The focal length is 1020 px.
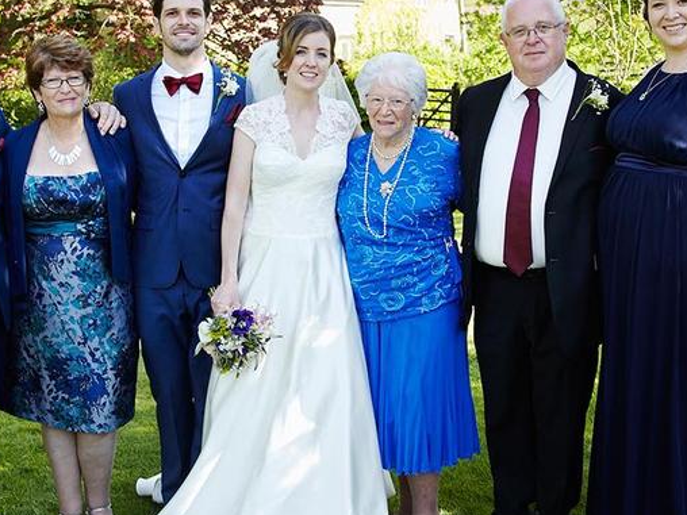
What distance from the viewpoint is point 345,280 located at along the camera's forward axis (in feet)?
14.6

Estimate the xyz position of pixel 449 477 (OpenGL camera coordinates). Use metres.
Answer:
(0.57, -1.19, -5.50)

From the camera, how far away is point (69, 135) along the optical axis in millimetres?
4295

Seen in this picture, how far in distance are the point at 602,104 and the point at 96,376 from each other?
7.82ft

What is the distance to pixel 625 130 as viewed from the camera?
3.97m

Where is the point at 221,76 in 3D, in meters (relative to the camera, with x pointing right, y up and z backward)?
(-0.56, 0.83, -4.67)

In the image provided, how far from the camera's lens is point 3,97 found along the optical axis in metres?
15.1

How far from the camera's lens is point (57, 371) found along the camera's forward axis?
14.2 ft

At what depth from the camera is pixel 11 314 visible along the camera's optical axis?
431 centimetres

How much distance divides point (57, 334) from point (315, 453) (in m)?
1.21

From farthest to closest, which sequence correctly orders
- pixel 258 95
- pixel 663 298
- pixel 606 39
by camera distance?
1. pixel 606 39
2. pixel 258 95
3. pixel 663 298

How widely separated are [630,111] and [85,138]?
2.23m

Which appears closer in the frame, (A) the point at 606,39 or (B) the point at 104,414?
(B) the point at 104,414

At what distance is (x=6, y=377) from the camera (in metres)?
4.46

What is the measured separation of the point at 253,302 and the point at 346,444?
0.73 metres

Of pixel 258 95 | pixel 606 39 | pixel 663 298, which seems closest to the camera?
pixel 663 298

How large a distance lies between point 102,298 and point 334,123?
49.7 inches

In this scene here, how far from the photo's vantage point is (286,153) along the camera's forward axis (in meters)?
4.37

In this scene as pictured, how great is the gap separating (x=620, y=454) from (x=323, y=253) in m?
1.48

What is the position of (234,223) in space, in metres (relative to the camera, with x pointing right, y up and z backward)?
(-0.47, 0.15, -4.43)

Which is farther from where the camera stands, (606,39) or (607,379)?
(606,39)

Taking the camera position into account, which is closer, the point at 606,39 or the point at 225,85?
the point at 225,85

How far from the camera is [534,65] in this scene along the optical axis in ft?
13.6
